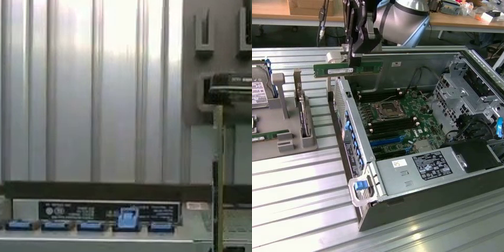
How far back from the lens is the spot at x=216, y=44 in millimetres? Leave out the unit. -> 396
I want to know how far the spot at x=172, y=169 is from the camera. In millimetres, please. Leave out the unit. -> 406
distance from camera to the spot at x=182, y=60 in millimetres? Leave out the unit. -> 407
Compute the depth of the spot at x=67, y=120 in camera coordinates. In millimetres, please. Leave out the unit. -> 418
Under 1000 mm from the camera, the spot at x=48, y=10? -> Yes.
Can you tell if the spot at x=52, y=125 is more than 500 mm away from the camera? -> No.
